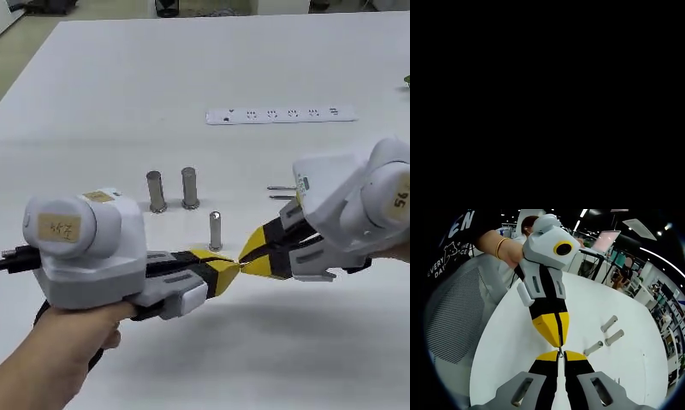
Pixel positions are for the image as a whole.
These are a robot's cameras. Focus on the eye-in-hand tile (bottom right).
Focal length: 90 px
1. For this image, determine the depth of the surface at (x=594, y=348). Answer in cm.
15.6 centimetres
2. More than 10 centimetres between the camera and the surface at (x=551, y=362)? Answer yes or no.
no
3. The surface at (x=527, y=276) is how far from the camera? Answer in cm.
10.7 centimetres
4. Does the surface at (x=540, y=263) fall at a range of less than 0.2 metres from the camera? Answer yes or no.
yes
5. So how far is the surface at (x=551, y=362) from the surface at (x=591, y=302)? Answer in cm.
31.8 centimetres
